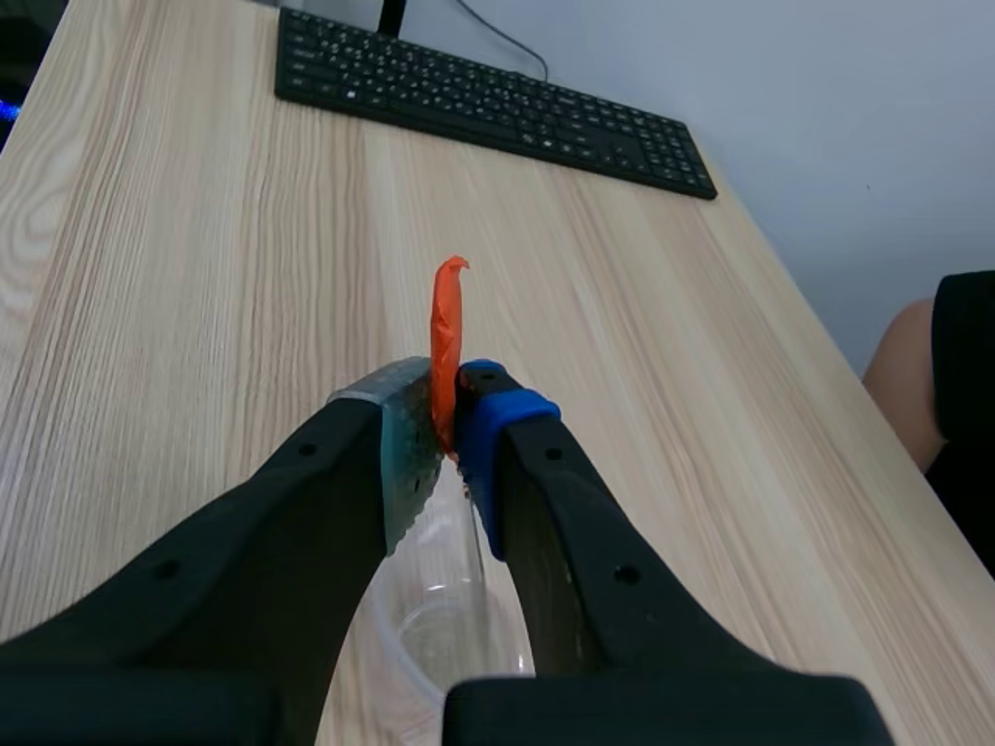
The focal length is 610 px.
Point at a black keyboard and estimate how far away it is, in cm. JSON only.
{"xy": [344, 69], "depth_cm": 47.4}
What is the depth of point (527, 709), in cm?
4.3
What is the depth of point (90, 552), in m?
0.23
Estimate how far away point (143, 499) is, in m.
0.24
